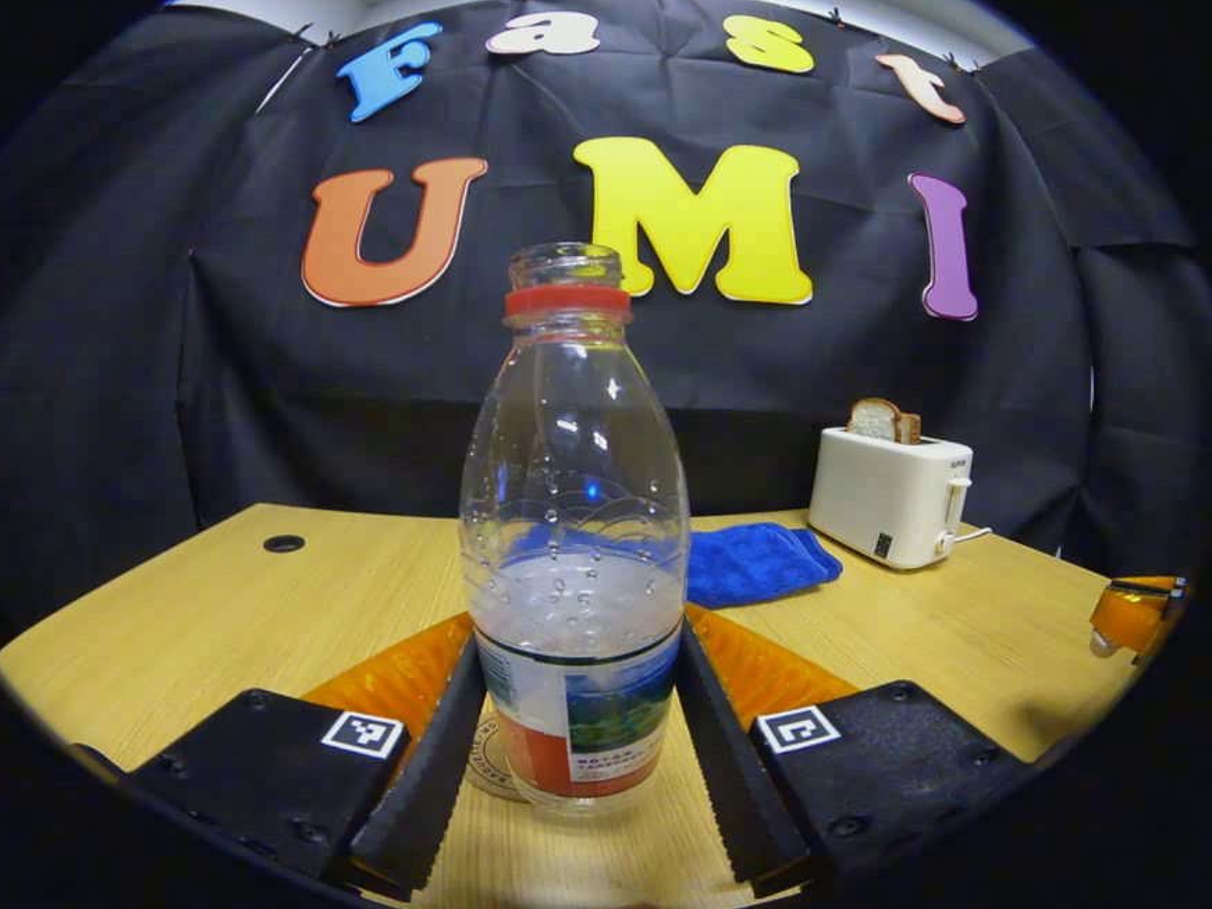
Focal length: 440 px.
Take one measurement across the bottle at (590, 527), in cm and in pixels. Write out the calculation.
True span ≈ 5.6 cm
Edges: (461, 533), (688, 524)
Span in the image = √((688 − 461)² + (533 − 524)²) = 227 px
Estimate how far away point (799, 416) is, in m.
0.554
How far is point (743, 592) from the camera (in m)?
0.341
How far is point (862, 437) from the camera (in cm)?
44.6
